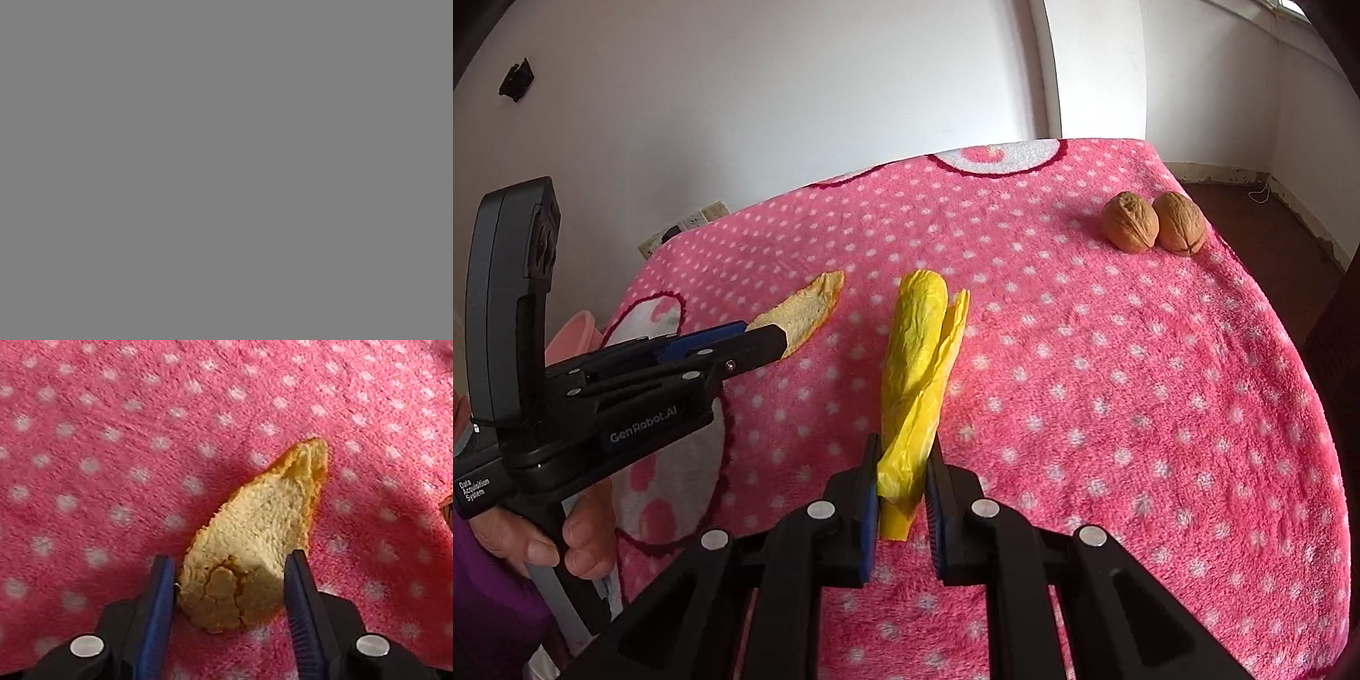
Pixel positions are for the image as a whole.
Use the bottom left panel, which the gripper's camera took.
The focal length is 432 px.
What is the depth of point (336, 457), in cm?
16.9
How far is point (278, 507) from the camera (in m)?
0.134
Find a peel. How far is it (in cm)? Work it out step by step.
Position in the image: (256, 545)
Edge pixels: (213, 514), (298, 550)
Span in the image = √((298 - 213)² + (550 - 514)²) = 92 px
Real span ≈ 2.8 cm
Distance from the camera = focal length · real span / span in the image = 432 · 2.8 / 92 = 13.1 cm
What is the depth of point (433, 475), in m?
0.173
